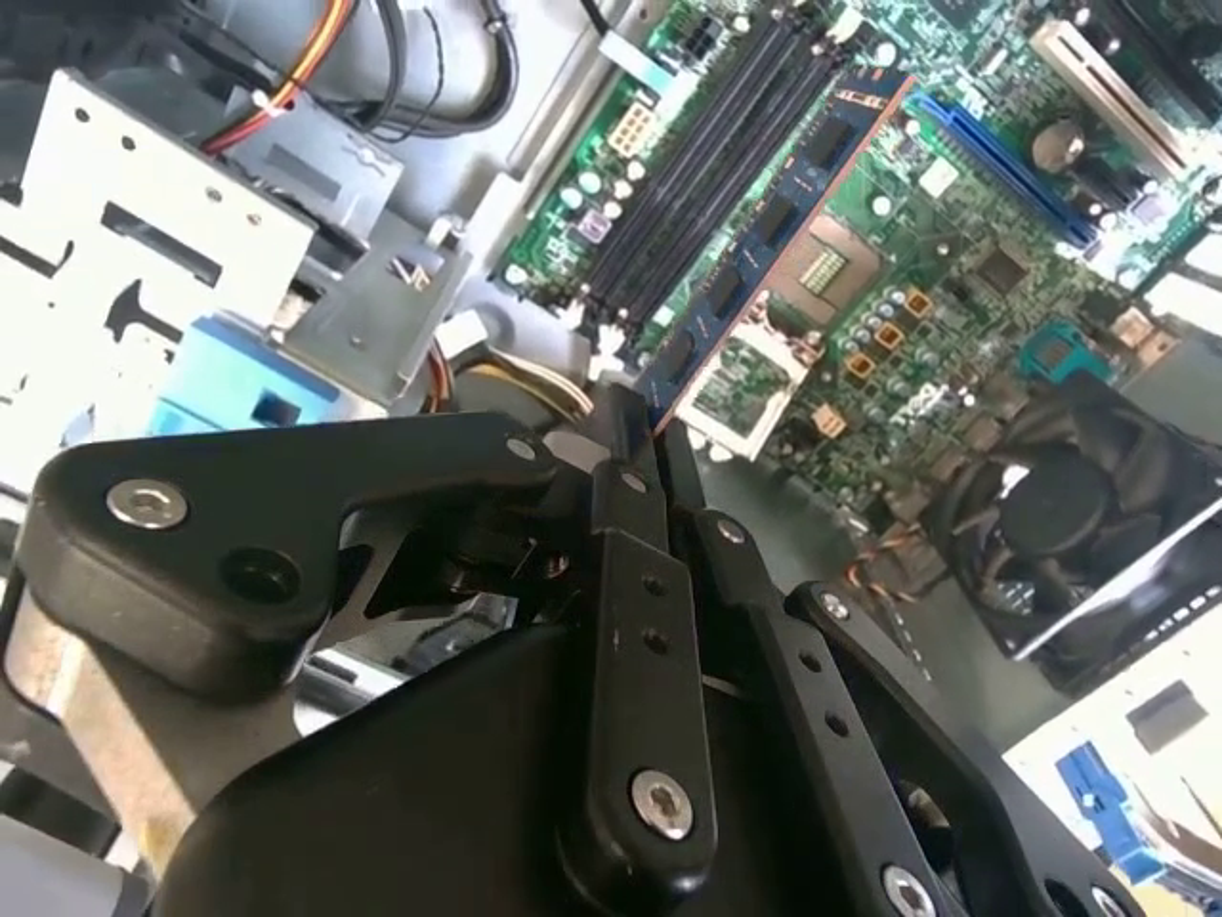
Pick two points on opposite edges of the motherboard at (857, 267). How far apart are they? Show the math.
True span ≈ 30.1 cm
Edge pixels: (499, 267), (1165, 267)
Span in the image = 1165 - 499 = 666 px
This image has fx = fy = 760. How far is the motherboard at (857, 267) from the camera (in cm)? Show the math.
Distance = focal length × true span / span in the image = 760 × 30.1 / 666 = 34.3 cm
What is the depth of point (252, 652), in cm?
6.5
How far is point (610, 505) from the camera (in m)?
0.107
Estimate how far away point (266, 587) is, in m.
0.068
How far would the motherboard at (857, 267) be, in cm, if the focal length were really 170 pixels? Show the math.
Distance = focal length × true span / span in the image = 170 × 30.1 / 666 = 7.7 cm
